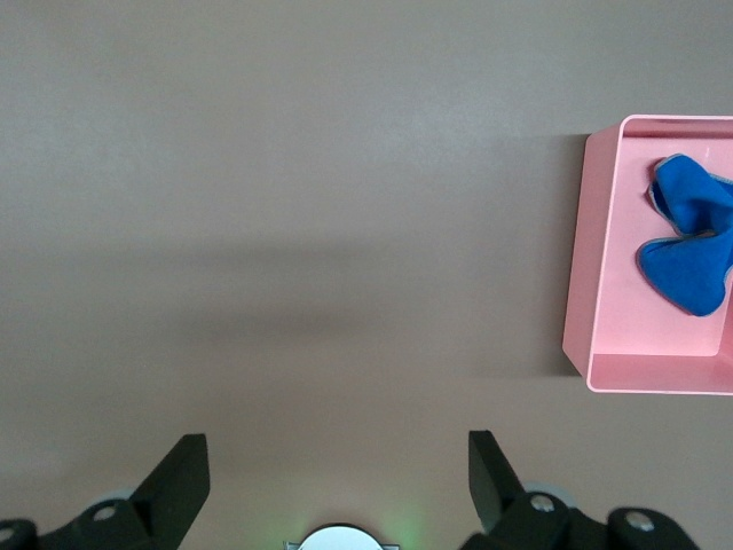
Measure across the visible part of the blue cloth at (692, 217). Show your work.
Physical size: about 18.1 cm
Edge pixels: (677, 305), (701, 166)
Apparent size = sqrt((701 - 677)^2 + (305 - 166)^2) = 141 px
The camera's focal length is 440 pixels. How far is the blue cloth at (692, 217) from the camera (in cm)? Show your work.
Depth = focal length * physical size / apparent size = 440 * 18.1 / 141 = 56.5 cm
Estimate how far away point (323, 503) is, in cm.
70.0
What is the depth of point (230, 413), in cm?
67.0
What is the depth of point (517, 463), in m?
0.67
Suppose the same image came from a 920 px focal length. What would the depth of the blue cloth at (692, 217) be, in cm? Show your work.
Depth = focal length * physical size / apparent size = 920 * 18.1 / 141 = 118.1 cm
